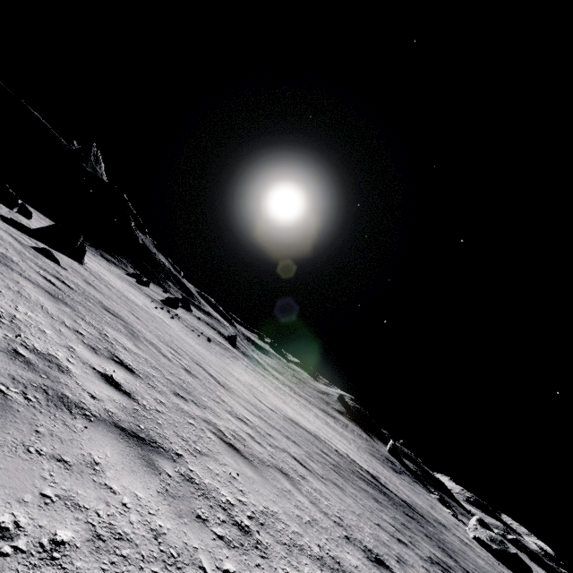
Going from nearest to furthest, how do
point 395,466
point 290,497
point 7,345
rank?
point 7,345, point 290,497, point 395,466

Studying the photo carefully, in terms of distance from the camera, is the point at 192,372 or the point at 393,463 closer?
the point at 192,372

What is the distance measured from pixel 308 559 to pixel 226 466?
1.46m

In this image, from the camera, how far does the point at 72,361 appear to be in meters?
3.47

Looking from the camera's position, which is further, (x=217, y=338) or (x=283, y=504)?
(x=217, y=338)

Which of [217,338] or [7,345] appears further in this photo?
[217,338]

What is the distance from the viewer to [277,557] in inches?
112

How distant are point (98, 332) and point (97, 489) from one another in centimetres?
424

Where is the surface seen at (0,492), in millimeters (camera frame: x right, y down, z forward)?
(-1457, 1051, 1459)

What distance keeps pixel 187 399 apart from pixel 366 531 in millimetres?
5106

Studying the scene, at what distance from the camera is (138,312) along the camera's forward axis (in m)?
12.9

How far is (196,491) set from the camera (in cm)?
284

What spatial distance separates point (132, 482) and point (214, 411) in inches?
173

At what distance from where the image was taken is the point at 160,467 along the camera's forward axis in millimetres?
2764

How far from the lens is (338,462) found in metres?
14.4

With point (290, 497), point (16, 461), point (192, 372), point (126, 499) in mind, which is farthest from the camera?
point (192, 372)

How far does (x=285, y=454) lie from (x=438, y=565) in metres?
6.54

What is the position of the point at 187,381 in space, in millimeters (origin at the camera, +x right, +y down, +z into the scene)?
(-2487, 2397, 7203)

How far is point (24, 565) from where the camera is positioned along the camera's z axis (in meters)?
1.25

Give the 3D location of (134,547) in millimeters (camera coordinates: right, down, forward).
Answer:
(-925, 1591, 1746)

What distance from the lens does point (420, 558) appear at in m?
8.07

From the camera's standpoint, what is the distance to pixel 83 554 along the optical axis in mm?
1482

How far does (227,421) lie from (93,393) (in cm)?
398
